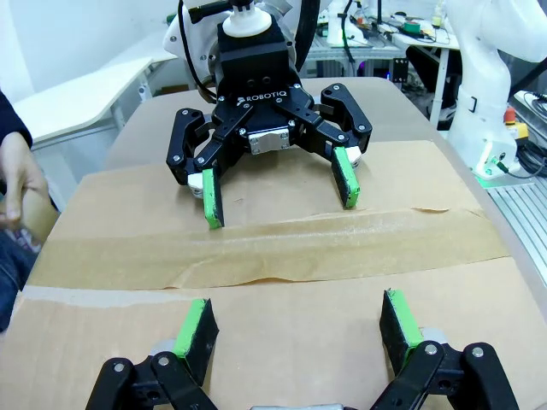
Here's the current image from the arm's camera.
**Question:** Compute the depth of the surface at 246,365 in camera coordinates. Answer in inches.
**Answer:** It's 5 in away.

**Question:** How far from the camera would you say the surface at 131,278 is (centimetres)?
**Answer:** It's 18 cm away.

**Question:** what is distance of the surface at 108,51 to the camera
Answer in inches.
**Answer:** Maybe 75 in.

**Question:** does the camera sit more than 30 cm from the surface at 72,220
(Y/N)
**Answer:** N.

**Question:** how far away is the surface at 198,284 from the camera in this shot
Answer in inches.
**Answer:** The camera is 7 in from the surface at 198,284.

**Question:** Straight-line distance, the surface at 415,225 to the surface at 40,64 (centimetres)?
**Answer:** The distance is about 205 cm.

